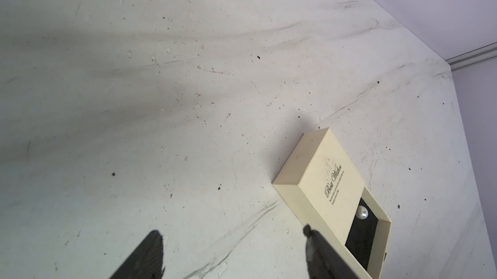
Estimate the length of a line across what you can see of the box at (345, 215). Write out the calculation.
Physical span ~ 15.5 cm
Edge pixels: (295, 148), (382, 264)
Span in the image = sqrt((382 - 295)**2 + (264 - 148)**2) = 145 px
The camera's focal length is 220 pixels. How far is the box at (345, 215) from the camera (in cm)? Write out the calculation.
Depth = focal length * physical span / span in the image = 220 * 15.5 / 145 = 23.5 cm
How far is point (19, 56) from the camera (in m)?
0.15
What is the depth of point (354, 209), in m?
0.23
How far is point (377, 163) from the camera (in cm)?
34.4
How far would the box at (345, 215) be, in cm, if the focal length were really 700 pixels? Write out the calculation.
Depth = focal length * physical span / span in the image = 700 * 15.5 / 145 = 74.8 cm
